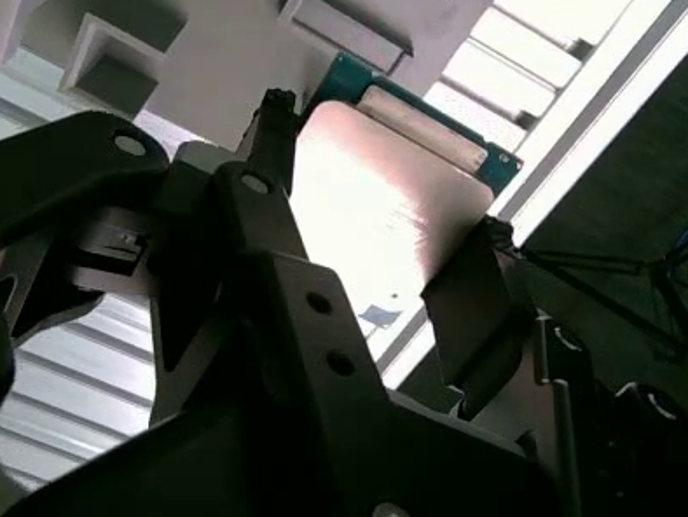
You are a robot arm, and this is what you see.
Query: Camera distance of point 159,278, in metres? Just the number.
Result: 0.107
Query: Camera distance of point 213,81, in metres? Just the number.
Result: 0.314
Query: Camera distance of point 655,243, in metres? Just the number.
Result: 1.356
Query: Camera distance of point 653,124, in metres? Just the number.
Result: 1.214
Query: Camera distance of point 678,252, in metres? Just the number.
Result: 1.244
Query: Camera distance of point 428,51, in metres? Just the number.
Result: 0.303
